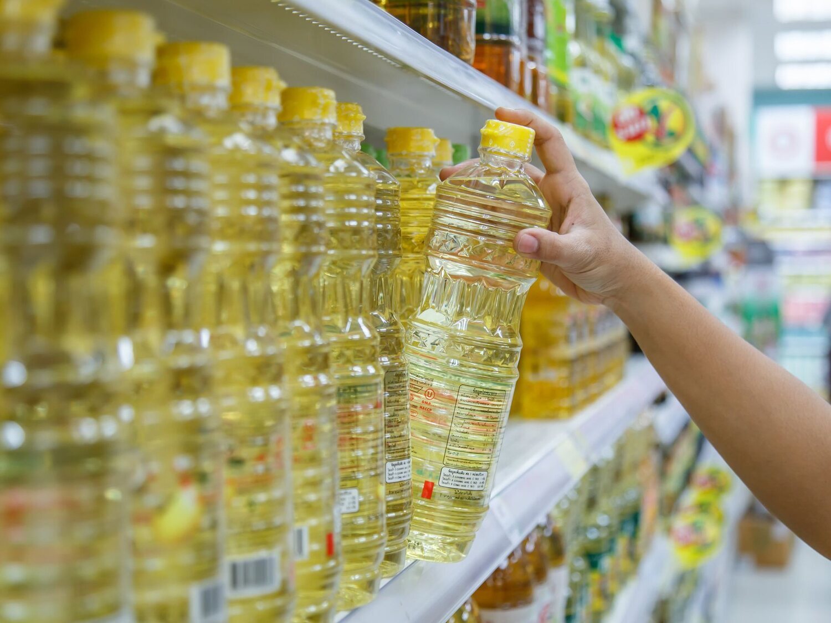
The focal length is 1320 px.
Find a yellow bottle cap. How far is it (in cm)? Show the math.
Position in the image: (111, 36)
Opposite edges: (65, 36), (156, 36)
Size in the image = 156 - 65 = 91 px
Physical size ≈ 3.3 cm
Depth = focal length · physical size / size in the image = 1320 · 3.3 / 91 = 47.9 cm
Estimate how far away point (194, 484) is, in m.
0.491
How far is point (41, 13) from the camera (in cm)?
46.1
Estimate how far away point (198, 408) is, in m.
0.492
